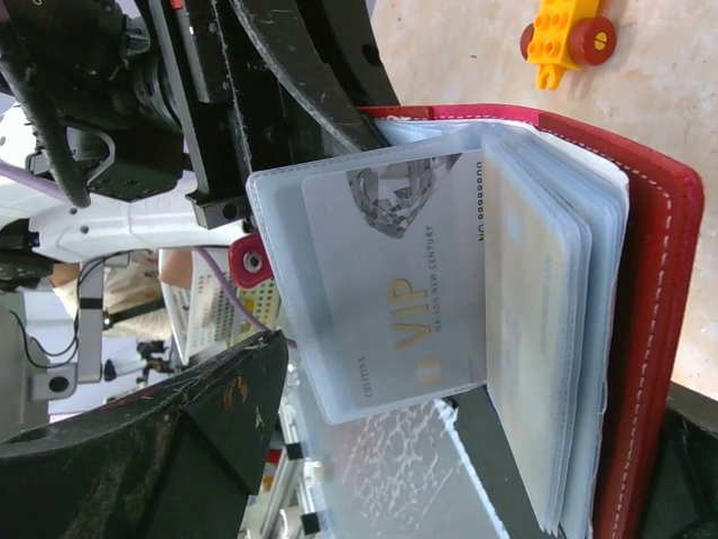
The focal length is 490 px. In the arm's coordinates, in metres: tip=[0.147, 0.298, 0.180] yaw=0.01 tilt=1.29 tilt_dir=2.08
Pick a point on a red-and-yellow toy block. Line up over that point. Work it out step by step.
Red-and-yellow toy block: pixel (569, 39)
Where the gripper would land: (419, 339)
Offset right in the image ≈ -0.056 m (measured parallel to the ground, though from here the point appears right of the landing spot)
Offset up in the image ≈ 0.179 m
Image right, in the arm's axes = (cos(yaw), sin(yaw)) = (cos(0.01), sin(0.01)) = (1.000, 0.010)
Image up, in the arm's axes = (-sin(yaw), cos(yaw)) = (-0.010, 1.000)
Move = offset right · image right + offset up · image up = -0.056 · (1.000, 0.010) + 0.179 · (-0.010, 1.000) = (-0.058, 0.178) m
Target = tip + move = (0.147, 0.298) + (-0.058, 0.178) = (0.089, 0.476) m
Distance to move = √((-0.058)² + 0.178²) = 0.187 m
Lined up already (within 0.02 m)? 0.187 ≥ 0.02, so no
